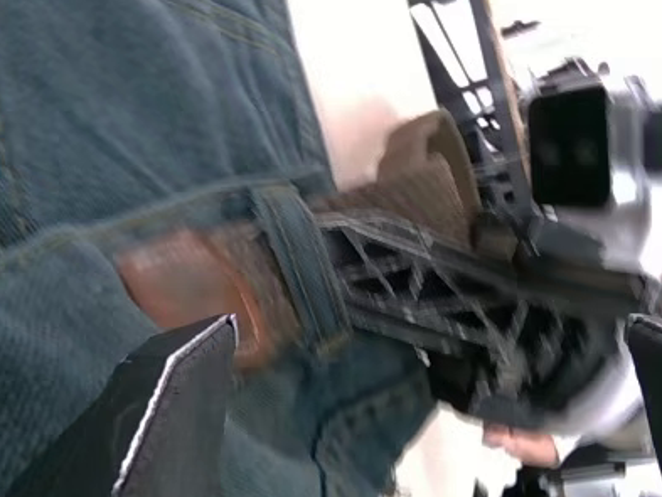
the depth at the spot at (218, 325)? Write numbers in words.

ten centimetres

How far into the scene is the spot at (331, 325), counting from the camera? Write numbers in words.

seventeen centimetres

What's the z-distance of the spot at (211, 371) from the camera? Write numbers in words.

nine centimetres

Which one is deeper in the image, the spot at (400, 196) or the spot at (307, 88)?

the spot at (307, 88)

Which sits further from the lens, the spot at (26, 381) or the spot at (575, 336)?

the spot at (575, 336)

